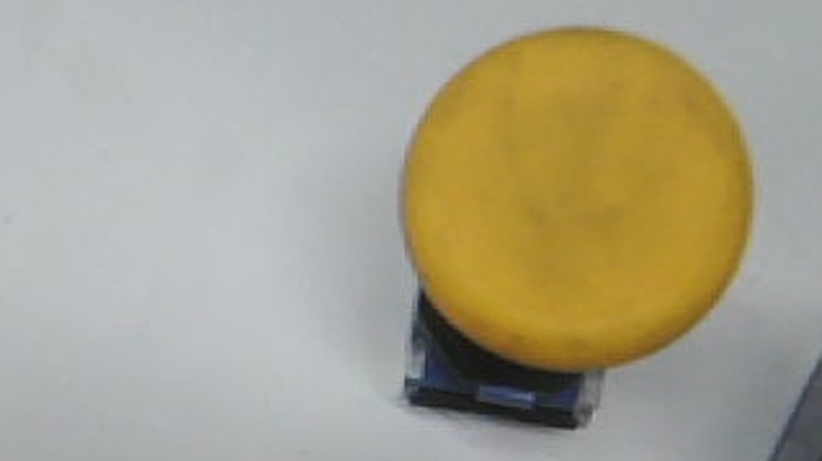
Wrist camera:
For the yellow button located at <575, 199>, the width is 38 mm.
